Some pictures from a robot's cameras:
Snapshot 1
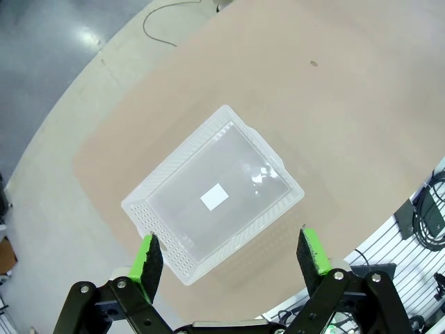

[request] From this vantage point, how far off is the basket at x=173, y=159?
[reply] ~47.3 centimeters
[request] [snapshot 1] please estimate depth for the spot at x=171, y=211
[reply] ~53.6 centimeters
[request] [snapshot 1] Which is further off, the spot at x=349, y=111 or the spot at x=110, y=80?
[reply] the spot at x=110, y=80
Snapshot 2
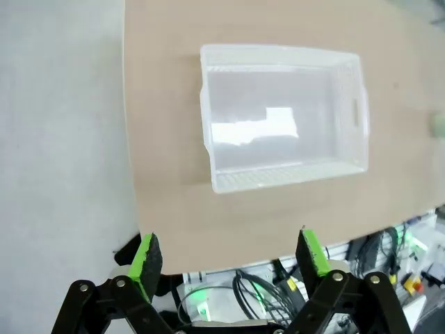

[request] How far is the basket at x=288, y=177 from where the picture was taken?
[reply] ~39.6 centimeters
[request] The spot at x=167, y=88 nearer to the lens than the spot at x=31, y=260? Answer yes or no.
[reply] yes
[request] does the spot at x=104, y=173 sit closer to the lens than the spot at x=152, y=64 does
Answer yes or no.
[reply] no
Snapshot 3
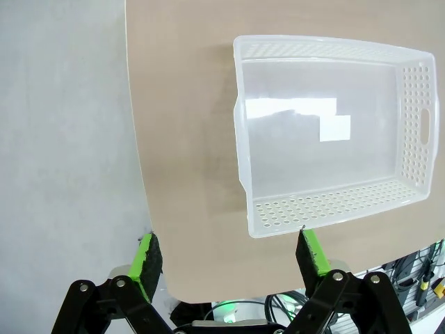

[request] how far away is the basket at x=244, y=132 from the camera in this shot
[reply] ~24.4 centimeters
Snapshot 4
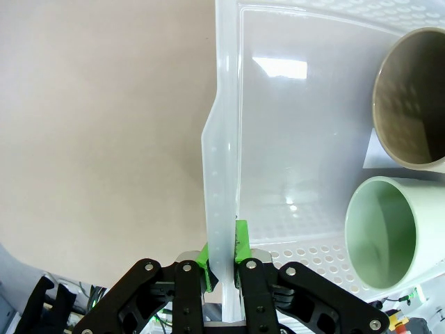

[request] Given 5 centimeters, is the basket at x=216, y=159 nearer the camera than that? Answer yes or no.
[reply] no
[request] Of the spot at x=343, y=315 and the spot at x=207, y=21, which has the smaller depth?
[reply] the spot at x=343, y=315
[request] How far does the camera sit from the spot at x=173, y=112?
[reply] ~19.2 centimeters
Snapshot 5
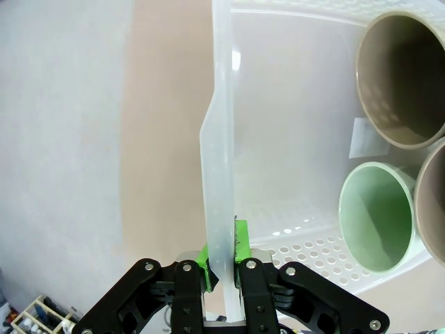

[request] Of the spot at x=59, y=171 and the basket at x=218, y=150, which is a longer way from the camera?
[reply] the spot at x=59, y=171
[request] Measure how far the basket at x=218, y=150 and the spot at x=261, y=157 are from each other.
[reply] ~10.9 centimeters
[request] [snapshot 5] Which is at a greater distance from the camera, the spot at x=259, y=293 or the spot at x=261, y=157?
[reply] the spot at x=261, y=157
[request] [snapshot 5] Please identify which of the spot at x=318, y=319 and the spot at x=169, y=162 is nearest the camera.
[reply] the spot at x=318, y=319
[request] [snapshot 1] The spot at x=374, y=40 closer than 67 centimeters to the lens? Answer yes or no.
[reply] yes
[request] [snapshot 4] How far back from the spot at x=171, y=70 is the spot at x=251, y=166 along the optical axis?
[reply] ~3.4 centimeters
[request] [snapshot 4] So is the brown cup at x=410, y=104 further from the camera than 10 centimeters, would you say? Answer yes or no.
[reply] yes
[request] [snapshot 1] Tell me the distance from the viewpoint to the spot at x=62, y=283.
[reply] ~165.5 centimeters
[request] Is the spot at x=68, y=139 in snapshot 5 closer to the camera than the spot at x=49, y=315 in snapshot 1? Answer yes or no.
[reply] yes
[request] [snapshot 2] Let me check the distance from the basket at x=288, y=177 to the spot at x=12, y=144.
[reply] ~148.7 centimeters
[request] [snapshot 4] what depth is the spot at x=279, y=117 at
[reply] ~18.6 centimeters
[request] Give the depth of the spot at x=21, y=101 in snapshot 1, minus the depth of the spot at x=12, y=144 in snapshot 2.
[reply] 63.5 centimeters
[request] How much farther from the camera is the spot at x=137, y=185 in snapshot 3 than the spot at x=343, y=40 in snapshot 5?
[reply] 107.4 centimeters
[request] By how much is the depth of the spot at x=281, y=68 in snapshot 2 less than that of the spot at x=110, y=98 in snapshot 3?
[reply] 67.4 centimeters
